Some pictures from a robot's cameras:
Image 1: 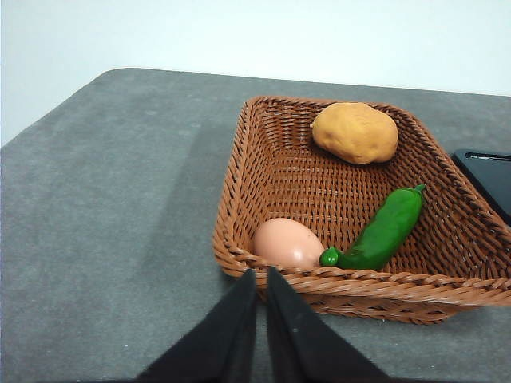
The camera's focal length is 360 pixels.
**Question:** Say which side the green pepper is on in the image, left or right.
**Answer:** Right

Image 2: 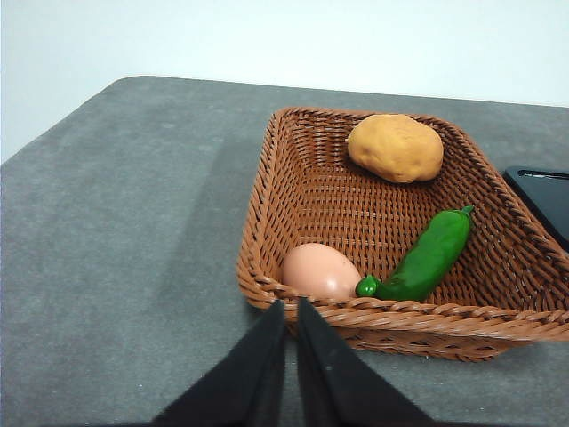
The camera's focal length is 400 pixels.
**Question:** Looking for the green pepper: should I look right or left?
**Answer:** Right

